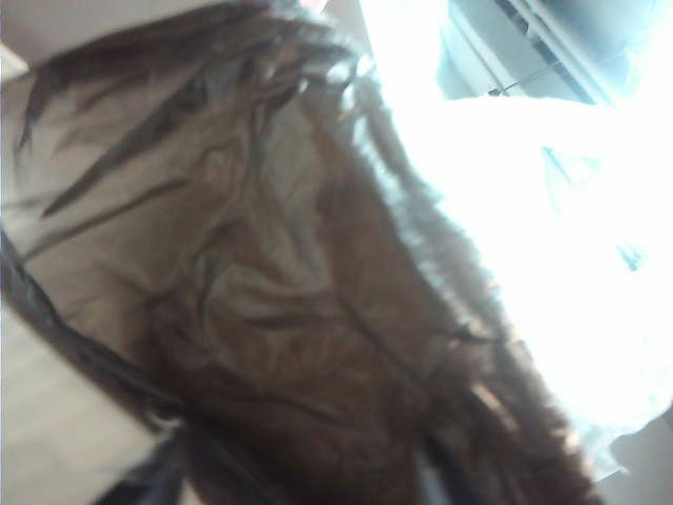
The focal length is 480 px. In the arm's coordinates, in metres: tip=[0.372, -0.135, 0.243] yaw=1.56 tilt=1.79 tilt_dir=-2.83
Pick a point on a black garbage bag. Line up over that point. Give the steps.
Black garbage bag: pixel (227, 242)
Going straight down, the gripper lands at: (298, 445)
Offset right in the image ≈ -0.042 m
Offset up in the image ≈ 0.023 m
Image right, in the arm's axes = (cos(yaw), sin(yaw)) = (cos(1.56), sin(1.56)) = (0.011, 1.000)
Image up, in the arm's axes = (-sin(yaw), cos(yaw)) = (-1.000, 0.011)
Move = offset right × image right + offset up × image up = -0.042 × (0.011, 1.000) + 0.023 × (-1.000, 0.011) = (-0.023, -0.042) m
Target = tip + move = (0.372, -0.135) + (-0.023, -0.042) = (0.349, -0.177) m
Length of the move = √((-0.023)² + (-0.042)²) = 0.048 m
Lined up before moving (within 0.02 m)? 0.048 ≥ 0.02, so no
